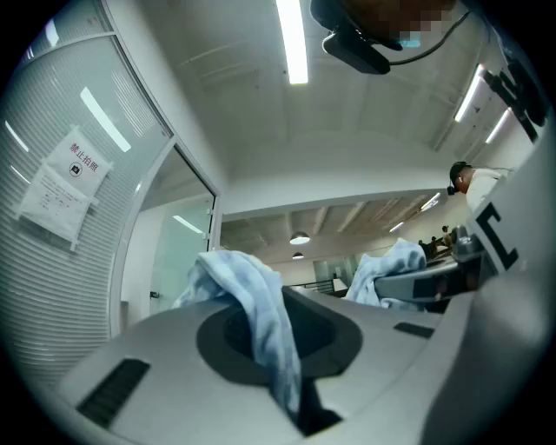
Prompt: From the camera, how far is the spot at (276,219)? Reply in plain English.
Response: From the viewpoint of this photo, the spot at (276,219) is 5.10 metres away.

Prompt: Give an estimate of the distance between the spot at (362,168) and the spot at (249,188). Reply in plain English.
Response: As the crow flies, the spot at (362,168) to the spot at (249,188) is 1.83 metres.

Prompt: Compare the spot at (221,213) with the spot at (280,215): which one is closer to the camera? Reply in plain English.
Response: In this photo, of the spot at (221,213) and the spot at (280,215), the one closer to the camera is the spot at (221,213).

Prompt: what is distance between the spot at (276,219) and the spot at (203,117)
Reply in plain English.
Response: The distance from the spot at (276,219) to the spot at (203,117) is 4.09 metres.

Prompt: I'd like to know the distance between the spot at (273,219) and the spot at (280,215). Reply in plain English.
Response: Between the spot at (273,219) and the spot at (280,215), the distance is 0.39 metres.

